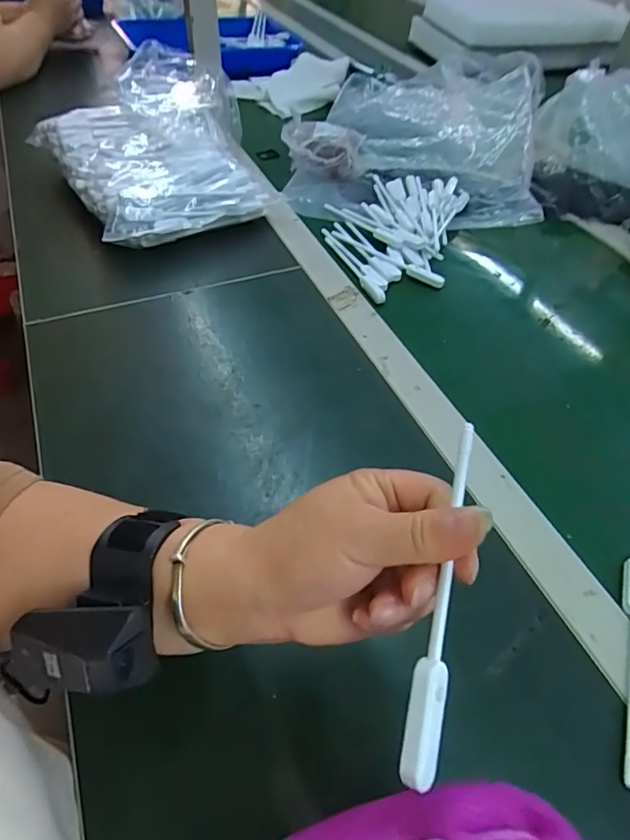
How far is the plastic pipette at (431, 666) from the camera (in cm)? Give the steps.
Endpoints: (466, 422), (414, 791)
Real span ≈ 15.3 cm
Apparent span = sqrt((466 - 414)^2 + (791 - 422)^2) = 373 px
Focal length ≈ 510 px
Depth = focal length * real span / apparent span = 510 * 15.3 / 373 = 20.9 cm
